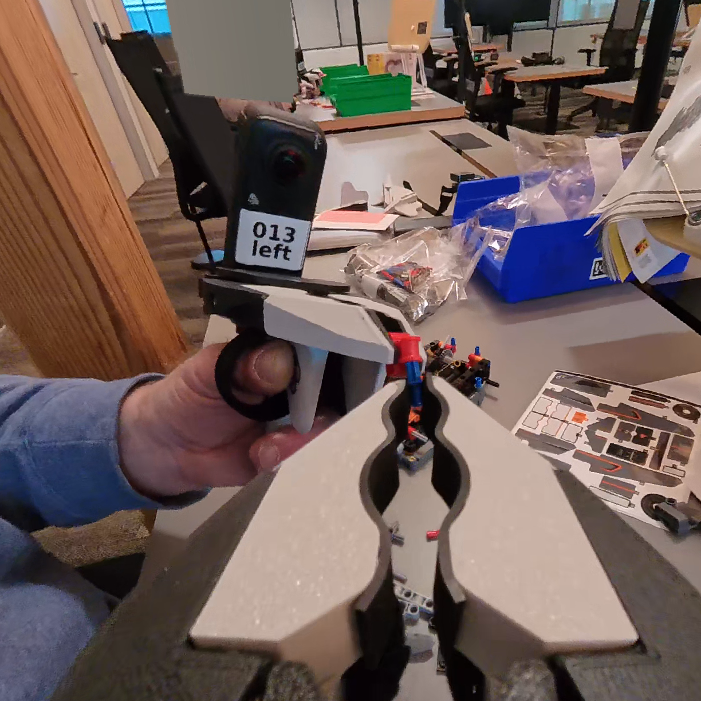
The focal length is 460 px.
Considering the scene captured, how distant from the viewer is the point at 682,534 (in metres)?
0.287

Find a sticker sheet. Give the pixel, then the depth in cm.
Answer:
(615,435), 37.7 cm

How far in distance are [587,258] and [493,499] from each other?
59.2cm

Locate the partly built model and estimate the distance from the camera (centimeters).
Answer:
(460,363), 46.4 centimeters

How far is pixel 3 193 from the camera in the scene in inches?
26.63

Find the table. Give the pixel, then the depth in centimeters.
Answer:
(550, 334), 53.6 centimeters

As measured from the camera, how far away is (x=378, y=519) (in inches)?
3.13

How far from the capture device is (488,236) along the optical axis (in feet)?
1.944

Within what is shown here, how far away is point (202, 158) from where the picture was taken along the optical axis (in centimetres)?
110.7

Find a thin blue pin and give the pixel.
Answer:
(414, 381)

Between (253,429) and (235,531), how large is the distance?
189mm

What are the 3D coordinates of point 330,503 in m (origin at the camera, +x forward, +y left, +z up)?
(0.084, 0.003, -0.029)

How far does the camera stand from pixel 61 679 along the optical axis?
0.813 ft

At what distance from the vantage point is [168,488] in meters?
0.280

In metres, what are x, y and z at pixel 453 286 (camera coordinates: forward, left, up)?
(0.625, -0.144, 0.079)

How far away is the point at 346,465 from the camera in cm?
9.3
